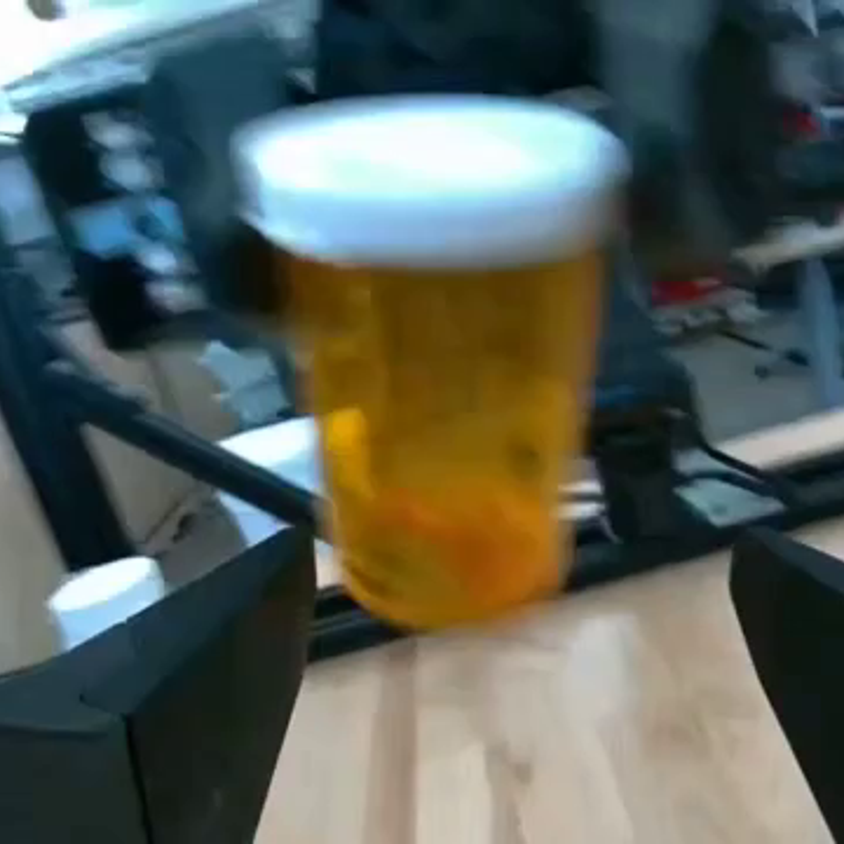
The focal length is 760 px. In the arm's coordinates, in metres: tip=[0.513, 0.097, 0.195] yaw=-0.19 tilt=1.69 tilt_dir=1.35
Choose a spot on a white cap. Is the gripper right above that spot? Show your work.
White cap: pixel (113, 589)
Where the gripper would land: (522, 554)
Error right in the picture ≈ -0.202 m
Error up in the picture ≈ 0.235 m, after correcting for the viewing angle (in raw pixels, the point is below the landing spot)
Picture right, in the arm's axes = (cos(yaw), sin(yaw)) = (cos(-0.19), sin(-0.19)) = (0.982, -0.189)
Picture up, in the arm's axes = (-sin(yaw), cos(yaw)) = (0.189, 0.982)
Move = error right × picture right + error up × picture up = -0.202 × (0.982, -0.189) + 0.235 × (0.189, 0.982) = (-0.154, 0.269) m
Goal = tip + move = (0.513, 0.097) + (-0.154, 0.269) = (0.359, 0.366) m
Distance to move = √((-0.154)² + 0.269²) = 0.310 m
Lined up (within 0.02 m)? 0.310 ≥ 0.02, so no
